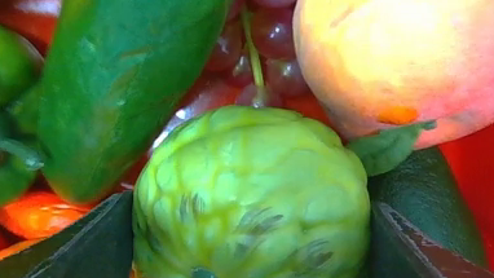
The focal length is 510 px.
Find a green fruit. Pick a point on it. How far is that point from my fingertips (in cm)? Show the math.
Where the fingertips would meet: pixel (254, 211), depth ≈ 14.9 cm
Green fruit: pixel (251, 225), depth ≈ 11.9 cm
Forward = object depth − fingertip depth = 11.9 − 14.9 = -3.0 cm
Right of the fingertips ≈ 0.0 cm
Down from the fingertips ≈ 0.0 cm
Total distance = √(forward² + right² + down²) = √((-3.0)² + 0.0² + 0.0²) = 3.0 cm
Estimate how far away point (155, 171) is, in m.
0.132
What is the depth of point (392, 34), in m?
0.132
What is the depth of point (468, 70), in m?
0.138
